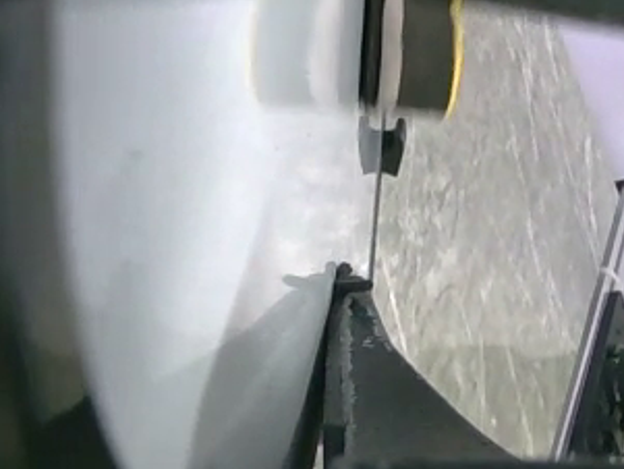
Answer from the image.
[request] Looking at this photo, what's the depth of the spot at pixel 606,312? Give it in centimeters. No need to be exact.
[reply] Approximately 70 centimeters
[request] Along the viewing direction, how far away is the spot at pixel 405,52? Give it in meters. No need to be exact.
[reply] Approximately 0.17 meters
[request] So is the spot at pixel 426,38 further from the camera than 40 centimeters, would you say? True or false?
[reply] False
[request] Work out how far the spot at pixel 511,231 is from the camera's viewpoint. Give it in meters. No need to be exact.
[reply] Approximately 0.57 meters
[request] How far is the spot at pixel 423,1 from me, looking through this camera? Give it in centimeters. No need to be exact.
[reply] Approximately 17 centimeters
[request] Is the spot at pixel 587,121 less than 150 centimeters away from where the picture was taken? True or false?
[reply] True
